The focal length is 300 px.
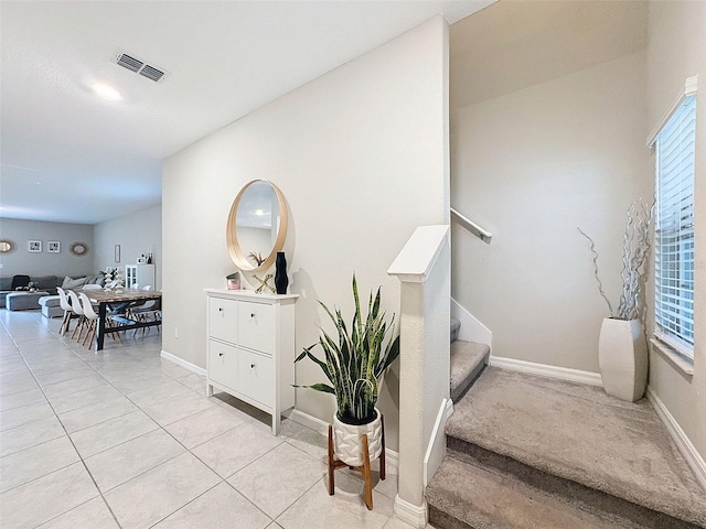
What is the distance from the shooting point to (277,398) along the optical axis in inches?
78.7

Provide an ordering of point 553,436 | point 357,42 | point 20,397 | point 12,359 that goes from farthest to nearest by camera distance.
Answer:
point 12,359, point 20,397, point 357,42, point 553,436

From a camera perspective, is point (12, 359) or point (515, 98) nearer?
point (515, 98)

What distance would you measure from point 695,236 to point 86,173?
623 centimetres

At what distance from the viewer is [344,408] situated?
4.99ft

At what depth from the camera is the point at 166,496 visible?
1.47 m

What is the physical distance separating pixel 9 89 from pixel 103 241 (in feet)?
29.8

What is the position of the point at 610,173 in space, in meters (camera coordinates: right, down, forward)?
(1.74, -0.61, 2.00)

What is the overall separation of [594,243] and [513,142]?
0.96 m

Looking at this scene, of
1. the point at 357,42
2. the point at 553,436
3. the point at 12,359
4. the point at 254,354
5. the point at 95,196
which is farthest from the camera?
the point at 95,196

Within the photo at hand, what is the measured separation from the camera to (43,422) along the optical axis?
216 cm

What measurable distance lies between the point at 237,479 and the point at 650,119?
3.20m

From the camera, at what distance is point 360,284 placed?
1.85m

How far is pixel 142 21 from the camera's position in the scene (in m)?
1.60

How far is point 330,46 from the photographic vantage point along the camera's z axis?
180 cm

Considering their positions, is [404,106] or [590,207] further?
[590,207]

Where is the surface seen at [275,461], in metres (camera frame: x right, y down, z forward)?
(-0.46, 1.16, 1.74)

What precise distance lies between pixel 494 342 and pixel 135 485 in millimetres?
2523

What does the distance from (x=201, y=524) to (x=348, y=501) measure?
665 millimetres

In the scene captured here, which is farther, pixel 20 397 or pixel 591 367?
pixel 20 397

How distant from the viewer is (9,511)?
1377mm

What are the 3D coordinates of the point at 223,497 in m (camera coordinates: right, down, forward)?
(-0.64, 1.16, 1.47)

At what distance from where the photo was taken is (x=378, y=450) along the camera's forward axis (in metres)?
1.50
